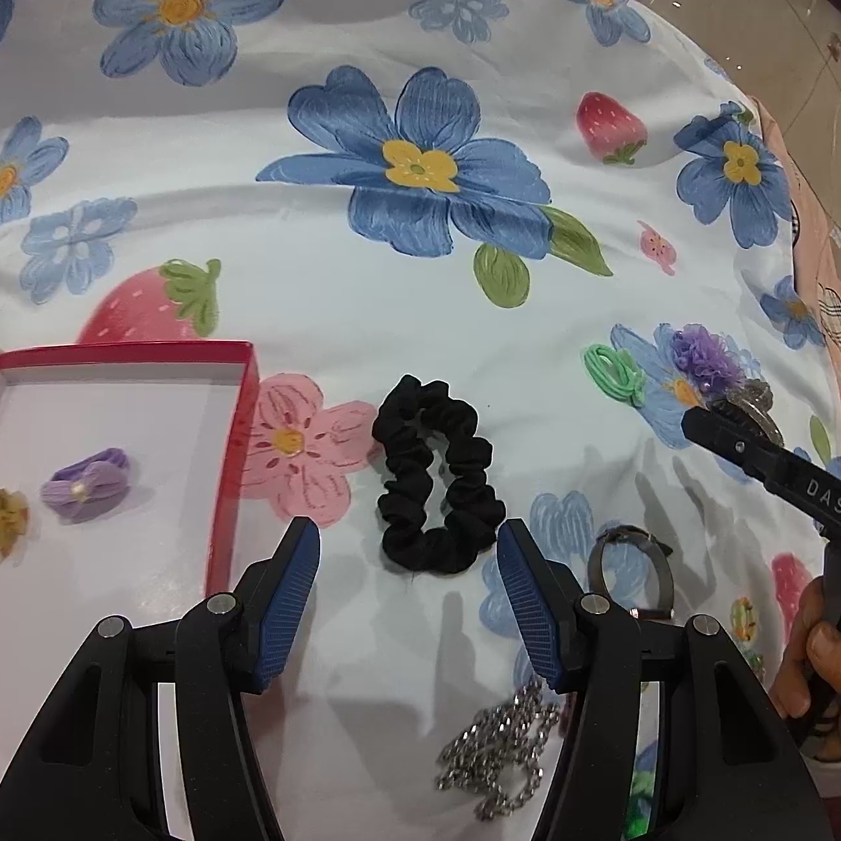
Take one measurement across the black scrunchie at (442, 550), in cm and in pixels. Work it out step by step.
Physical size ~ 8.7 cm
Opposite edges: (432, 382), (446, 573)
Size in the image = sqrt((446 - 432)**2 + (573 - 382)**2) = 192 px
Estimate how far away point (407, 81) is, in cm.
29.2
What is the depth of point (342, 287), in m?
0.236
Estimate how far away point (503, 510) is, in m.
0.175
